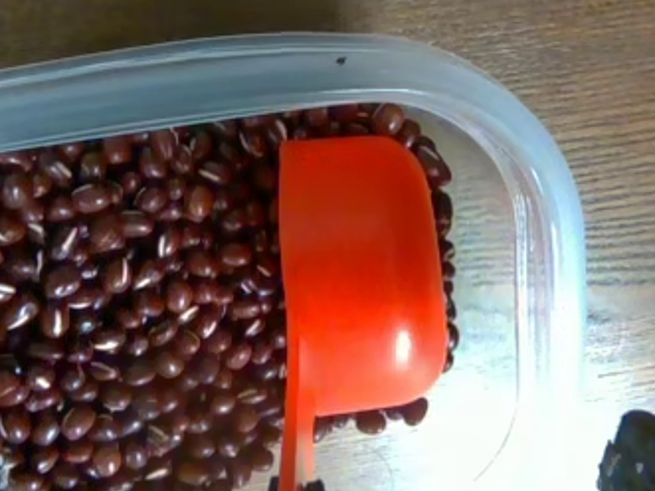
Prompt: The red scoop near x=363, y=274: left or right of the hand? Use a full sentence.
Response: To bring the tool in line with the red scoop near x=363, y=274, nudge it right.

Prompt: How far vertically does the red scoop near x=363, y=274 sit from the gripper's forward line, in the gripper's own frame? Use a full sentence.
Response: To line the gripper up with the red scoop near x=363, y=274 in its own frame, it must move 0.006 m up.

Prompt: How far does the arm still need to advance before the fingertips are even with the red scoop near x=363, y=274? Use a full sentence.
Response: Along where the gripper points, the separation between its tips and the red scoop near x=363, y=274 is 0.036 m.

